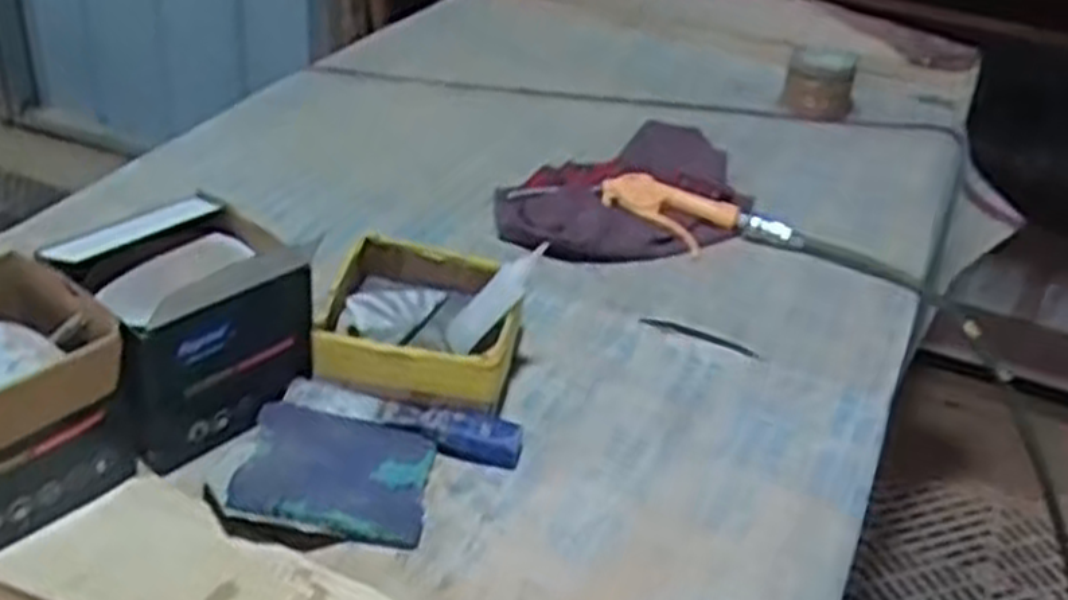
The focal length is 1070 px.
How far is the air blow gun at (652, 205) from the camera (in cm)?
103.8
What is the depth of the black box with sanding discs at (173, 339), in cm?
74.4
